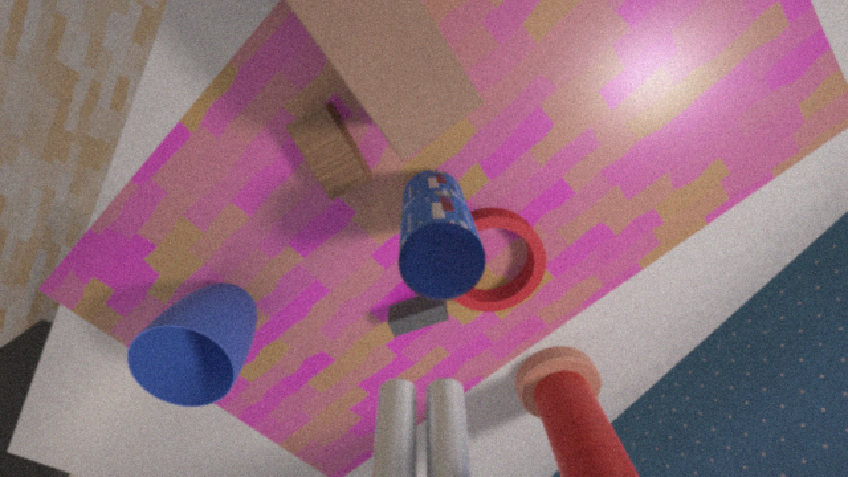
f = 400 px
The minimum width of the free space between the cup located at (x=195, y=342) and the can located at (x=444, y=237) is 165 mm.
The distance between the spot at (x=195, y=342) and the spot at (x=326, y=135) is 245 mm.
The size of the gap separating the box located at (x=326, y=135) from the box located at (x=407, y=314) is 128 mm.
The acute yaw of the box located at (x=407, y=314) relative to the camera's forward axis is 73 degrees.
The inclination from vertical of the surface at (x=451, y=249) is 90 degrees.
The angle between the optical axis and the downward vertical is 24 degrees.
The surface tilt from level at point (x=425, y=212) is 90 degrees.
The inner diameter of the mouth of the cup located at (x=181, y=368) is 81 mm.
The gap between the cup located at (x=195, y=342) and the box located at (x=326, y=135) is 131 mm.
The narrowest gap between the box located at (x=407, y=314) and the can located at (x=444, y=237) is 68 mm.
